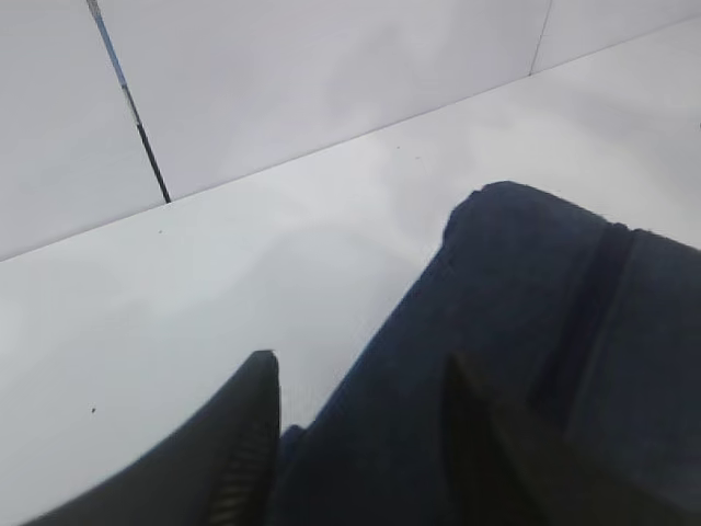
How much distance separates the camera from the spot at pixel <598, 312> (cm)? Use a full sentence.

The range from the camera to the spot at pixel <598, 312> is 16.9 centimeters.

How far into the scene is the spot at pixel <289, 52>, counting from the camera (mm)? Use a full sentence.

Measured from the camera, the spot at pixel <289, 52> is 422 millimeters away.

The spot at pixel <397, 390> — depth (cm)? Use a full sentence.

The depth of the spot at pixel <397, 390> is 15.1 centimeters.

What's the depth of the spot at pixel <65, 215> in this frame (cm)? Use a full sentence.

The z-distance from the camera to the spot at pixel <65, 215> is 42.2 centimeters.

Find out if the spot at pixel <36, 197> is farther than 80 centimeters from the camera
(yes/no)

no

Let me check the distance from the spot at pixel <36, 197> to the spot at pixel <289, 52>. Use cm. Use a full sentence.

A string stretched from the spot at pixel <36, 197> to the spot at pixel <289, 52> would measure 21.7 centimeters.

